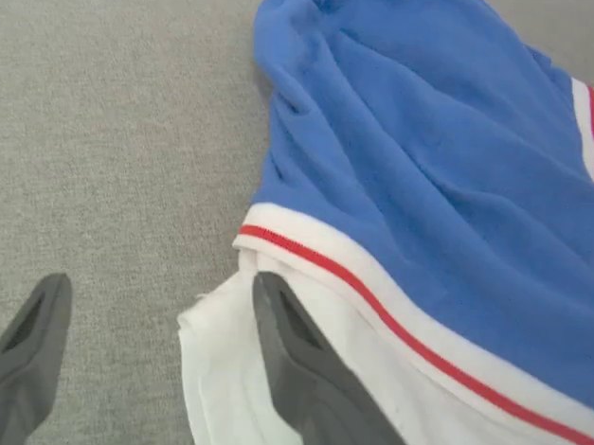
[request] Which one is farther, camera-wise: point (217,391) or point (282,68)? Return JSON.
[reply] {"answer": "point (282,68)"}
[request] When you look at this picture and think about how far things are from the camera, which would you say is nearer, point (47,379) or point (374,296)? Return JSON.
[reply] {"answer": "point (47,379)"}
[request] Please tell me the depth of point (556,198) as seen from the camera. Report lengths in inches. A rough figure will do. Return JSON.
[reply] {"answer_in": 8}
[request] Which is nearest the camera out of point (495,32) and point (295,332)? Return JSON.
[reply] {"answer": "point (295,332)"}
